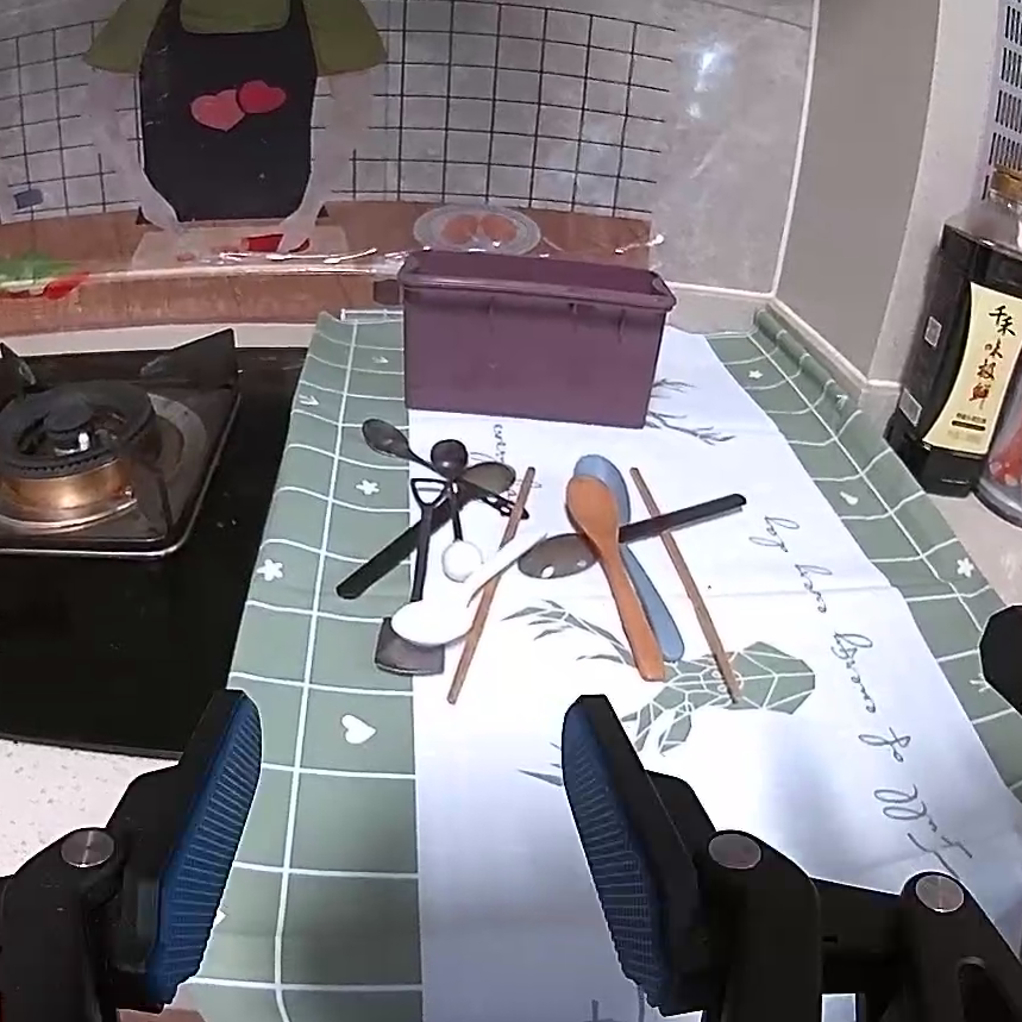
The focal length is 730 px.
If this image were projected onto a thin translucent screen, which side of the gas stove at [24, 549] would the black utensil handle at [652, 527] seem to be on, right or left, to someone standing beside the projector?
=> right
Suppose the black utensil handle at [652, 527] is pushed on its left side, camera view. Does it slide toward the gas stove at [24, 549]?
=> no
